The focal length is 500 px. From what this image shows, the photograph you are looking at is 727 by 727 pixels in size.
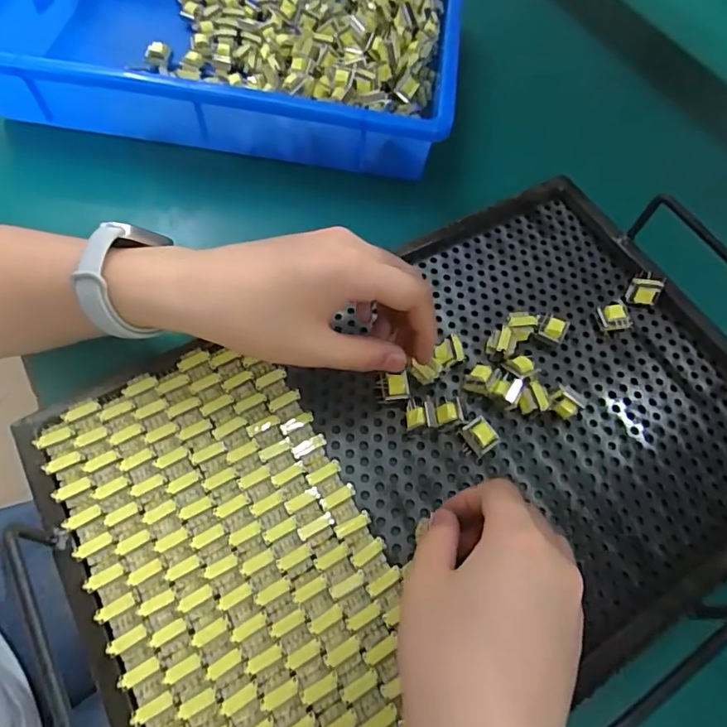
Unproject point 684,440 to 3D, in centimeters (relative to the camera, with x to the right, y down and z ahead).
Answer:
(20.6, 5.0, 32.5)

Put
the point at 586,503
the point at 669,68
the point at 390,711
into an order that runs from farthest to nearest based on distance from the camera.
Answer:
the point at 669,68 → the point at 586,503 → the point at 390,711

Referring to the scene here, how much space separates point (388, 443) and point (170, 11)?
0.455 metres

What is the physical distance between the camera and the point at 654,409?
33.3cm

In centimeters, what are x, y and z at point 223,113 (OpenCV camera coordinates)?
(-10.2, -18.1, 36.5)

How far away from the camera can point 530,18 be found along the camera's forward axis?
0.500m

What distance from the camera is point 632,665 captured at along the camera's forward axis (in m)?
0.253

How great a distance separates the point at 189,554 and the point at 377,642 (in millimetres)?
107

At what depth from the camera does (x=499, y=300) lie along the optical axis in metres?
0.363

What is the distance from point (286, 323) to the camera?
0.833ft

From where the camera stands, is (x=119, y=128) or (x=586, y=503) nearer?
(x=586, y=503)

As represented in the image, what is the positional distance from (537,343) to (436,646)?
213 mm

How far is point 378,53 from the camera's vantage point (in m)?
0.409

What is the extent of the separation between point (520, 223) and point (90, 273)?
0.300m

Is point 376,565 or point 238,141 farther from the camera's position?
point 238,141

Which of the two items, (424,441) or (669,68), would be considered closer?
(424,441)

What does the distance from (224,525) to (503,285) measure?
24.6 centimetres

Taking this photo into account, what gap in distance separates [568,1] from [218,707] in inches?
26.35

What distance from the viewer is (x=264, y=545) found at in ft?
0.882

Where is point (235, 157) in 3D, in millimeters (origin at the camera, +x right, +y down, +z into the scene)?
(-103, -166, 408)

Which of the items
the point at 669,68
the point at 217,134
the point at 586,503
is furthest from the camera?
the point at 669,68

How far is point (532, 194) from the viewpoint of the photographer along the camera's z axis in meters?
0.396

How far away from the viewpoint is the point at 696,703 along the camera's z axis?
26.6 cm
